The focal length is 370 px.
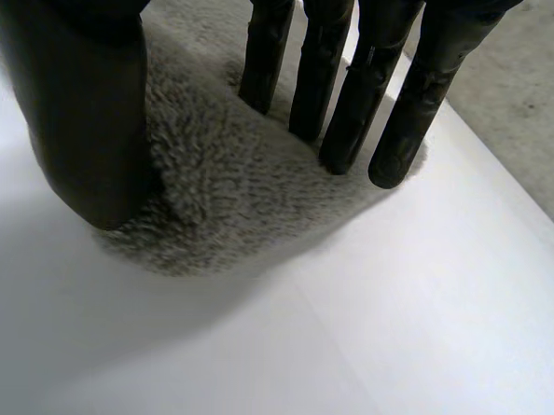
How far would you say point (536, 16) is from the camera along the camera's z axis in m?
0.505

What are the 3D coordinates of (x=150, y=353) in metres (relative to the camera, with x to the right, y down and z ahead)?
(-0.036, 0.042, 0.104)

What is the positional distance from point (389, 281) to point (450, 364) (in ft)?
0.169

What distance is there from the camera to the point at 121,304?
107 millimetres

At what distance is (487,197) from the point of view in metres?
0.409

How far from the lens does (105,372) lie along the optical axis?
0.097 meters

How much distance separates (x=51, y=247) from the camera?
103mm

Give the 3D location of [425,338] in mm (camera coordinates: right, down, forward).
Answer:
(73, 65, 184)

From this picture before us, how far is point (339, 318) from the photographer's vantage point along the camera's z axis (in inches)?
6.00

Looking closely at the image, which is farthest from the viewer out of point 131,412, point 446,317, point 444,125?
point 444,125

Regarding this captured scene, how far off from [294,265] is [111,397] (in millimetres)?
81

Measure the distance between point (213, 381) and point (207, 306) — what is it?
23 mm

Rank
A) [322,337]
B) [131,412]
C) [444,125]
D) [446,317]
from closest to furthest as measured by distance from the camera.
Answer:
[131,412] → [322,337] → [446,317] → [444,125]

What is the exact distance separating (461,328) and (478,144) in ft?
1.396

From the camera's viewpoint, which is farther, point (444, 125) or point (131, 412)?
point (444, 125)

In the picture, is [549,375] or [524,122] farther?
[524,122]

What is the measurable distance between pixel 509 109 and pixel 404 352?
0.520 m

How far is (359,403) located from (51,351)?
0.107m

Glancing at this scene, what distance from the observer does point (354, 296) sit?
6.46 inches

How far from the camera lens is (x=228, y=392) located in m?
0.111

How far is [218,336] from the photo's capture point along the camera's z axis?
11.8 cm

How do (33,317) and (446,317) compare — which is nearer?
(33,317)

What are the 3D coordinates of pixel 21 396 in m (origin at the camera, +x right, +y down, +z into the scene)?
(-0.061, 0.045, 0.086)
